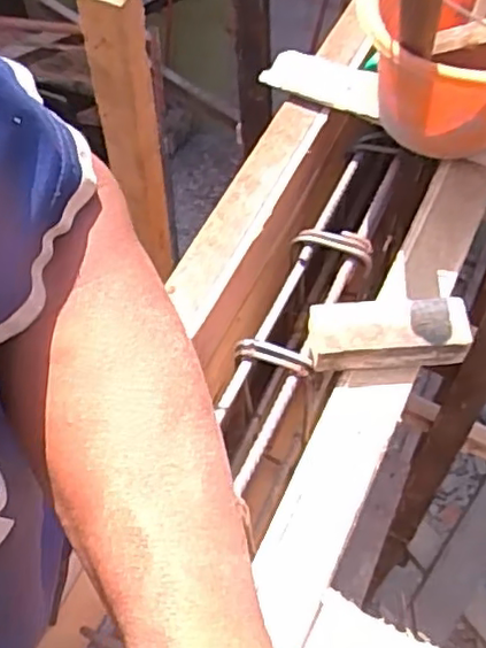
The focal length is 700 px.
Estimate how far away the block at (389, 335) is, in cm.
69.1
